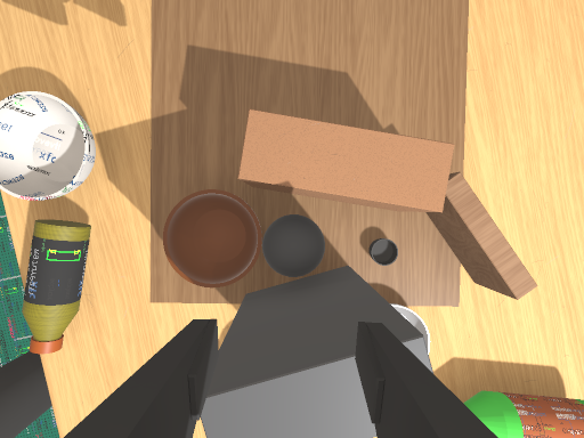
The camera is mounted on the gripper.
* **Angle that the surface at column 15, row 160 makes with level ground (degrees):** 58
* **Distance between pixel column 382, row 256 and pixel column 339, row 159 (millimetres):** 167
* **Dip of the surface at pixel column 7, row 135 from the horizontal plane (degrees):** 65
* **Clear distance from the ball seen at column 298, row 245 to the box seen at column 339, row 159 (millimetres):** 23
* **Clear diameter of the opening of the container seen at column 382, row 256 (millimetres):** 28
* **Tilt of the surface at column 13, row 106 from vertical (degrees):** 11
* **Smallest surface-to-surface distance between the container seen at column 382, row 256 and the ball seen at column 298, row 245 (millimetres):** 57
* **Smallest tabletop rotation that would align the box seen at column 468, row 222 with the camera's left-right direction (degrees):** 55
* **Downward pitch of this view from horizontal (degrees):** 88
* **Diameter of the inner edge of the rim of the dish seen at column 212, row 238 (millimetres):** 97
